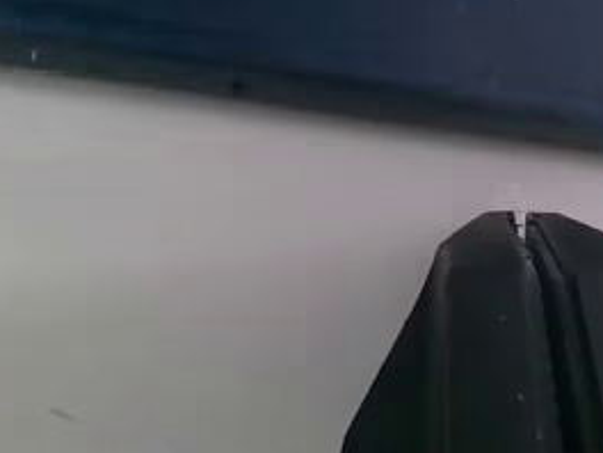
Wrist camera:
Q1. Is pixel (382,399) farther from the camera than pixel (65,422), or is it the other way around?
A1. Pixel (65,422).

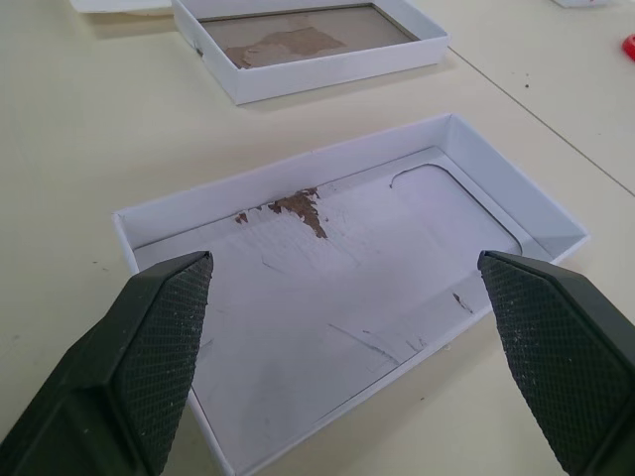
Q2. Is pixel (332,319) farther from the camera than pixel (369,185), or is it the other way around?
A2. Pixel (369,185).

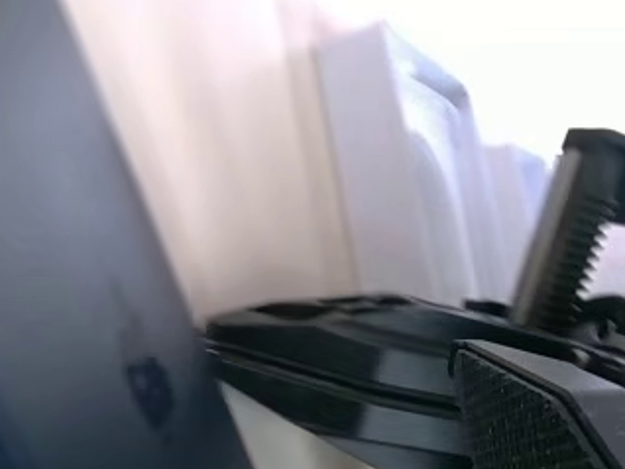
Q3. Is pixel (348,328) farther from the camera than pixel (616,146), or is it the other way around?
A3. Pixel (616,146).

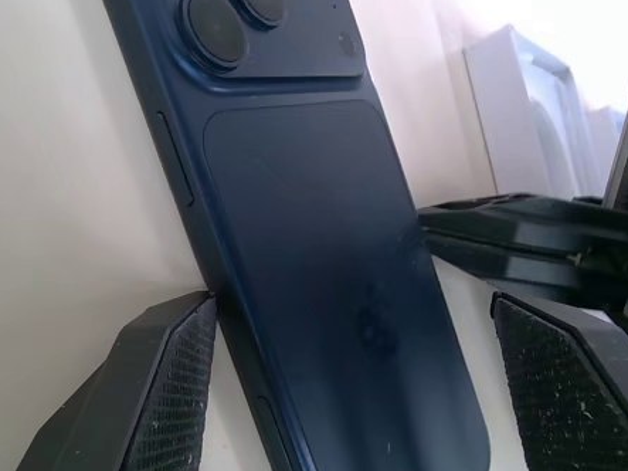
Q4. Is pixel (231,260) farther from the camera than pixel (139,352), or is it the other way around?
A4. Pixel (231,260).

